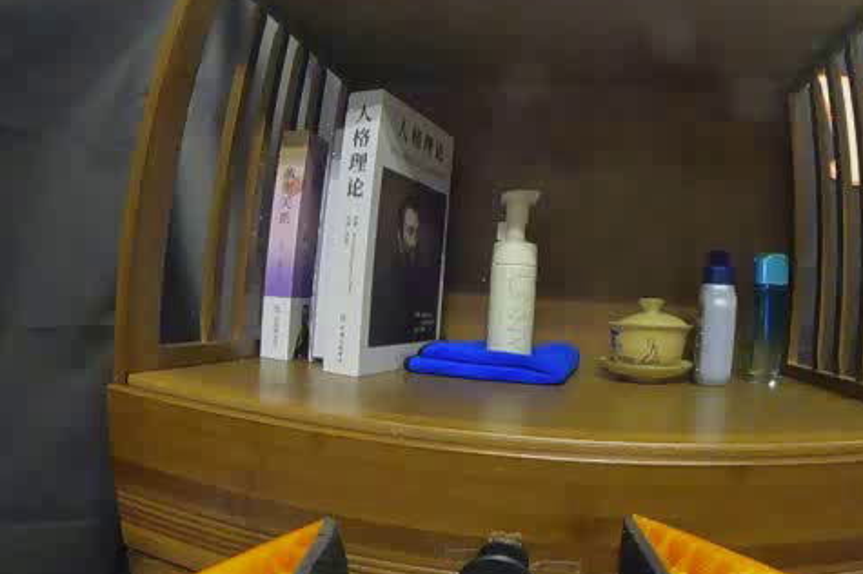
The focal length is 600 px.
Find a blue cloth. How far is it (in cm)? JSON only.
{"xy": [458, 358], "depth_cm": 51.1}
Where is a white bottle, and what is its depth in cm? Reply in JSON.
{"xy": [515, 255], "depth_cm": 55.7}
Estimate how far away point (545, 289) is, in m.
0.660
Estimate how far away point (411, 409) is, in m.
0.356
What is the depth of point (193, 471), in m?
0.306
